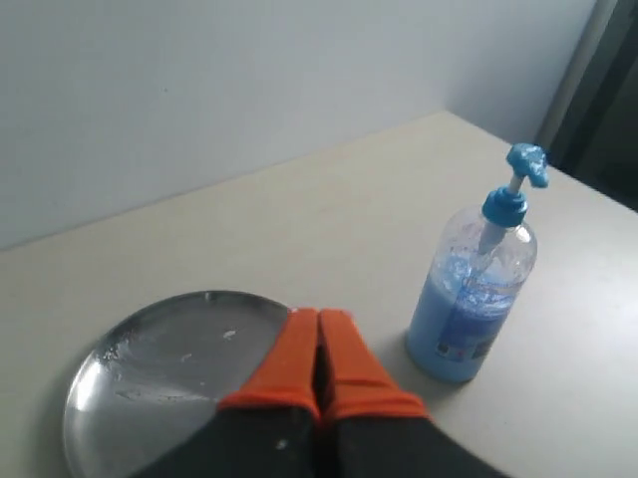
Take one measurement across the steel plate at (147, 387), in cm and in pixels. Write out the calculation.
True size ≈ 23.5 cm
Opposite edges: (65, 451), (258, 296)
Size in pixels = √((258 − 65)² + (451 − 296)²) = 248 px
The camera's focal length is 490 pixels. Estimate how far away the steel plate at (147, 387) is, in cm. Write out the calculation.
Depth = focal length × true size ÷ size in pixels = 490 × 23.5 ÷ 248 = 46.4 cm
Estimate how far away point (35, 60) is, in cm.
50.5
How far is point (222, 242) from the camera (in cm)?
65.8
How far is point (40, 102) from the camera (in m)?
0.530
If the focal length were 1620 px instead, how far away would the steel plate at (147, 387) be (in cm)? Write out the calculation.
Depth = focal length × true size ÷ size in pixels = 1620 × 23.5 ÷ 248 = 153.5 cm
